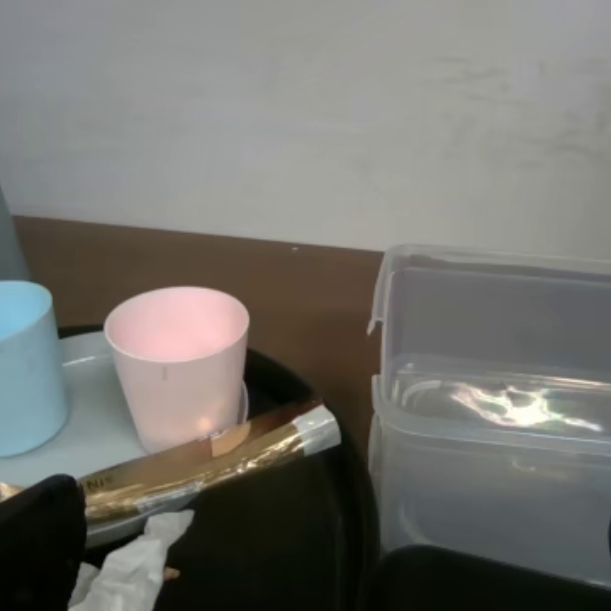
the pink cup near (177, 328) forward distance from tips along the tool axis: 22.5 centimeters.
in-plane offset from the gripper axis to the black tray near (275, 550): Left by 3.5 centimeters, then down by 15.7 centimeters.
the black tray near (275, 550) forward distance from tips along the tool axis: 12.8 centimeters.
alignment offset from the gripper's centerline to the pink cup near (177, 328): Left by 10.3 centimeters, then down by 8.0 centimeters.
